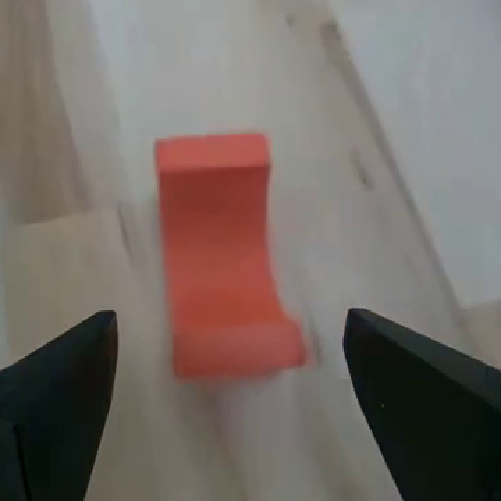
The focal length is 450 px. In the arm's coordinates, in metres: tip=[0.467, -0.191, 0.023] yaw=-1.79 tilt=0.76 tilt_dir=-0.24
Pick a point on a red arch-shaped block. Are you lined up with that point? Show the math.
Red arch-shaped block: pixel (217, 251)
Going straight down, the gripper lands at: (233, 329)
Offset right in the image ~ -0.003 m
Offset up in the image ~ 0.021 m
Image right, in the arm's axes = (cos(yaw), sin(yaw)) = (cos(-1.79), sin(-1.79)) = (-0.217, -0.976)
Image up, in the arm's axes = (-sin(yaw), cos(yaw)) = (0.976, -0.217)
Move = offset right * image right + offset up * image up = -0.003 * (-0.217, -0.976) + 0.021 * (0.976, -0.217) = (0.021, -0.002) m
Goal = tip + move = (0.467, -0.191) + (0.021, -0.002) = (0.488, -0.193) m
Distance to move = sqrt(0.021**2 + (-0.002)**2) = 0.021 m
Lined up (within 0.02 m)? 0.021 >= 0.02, so no
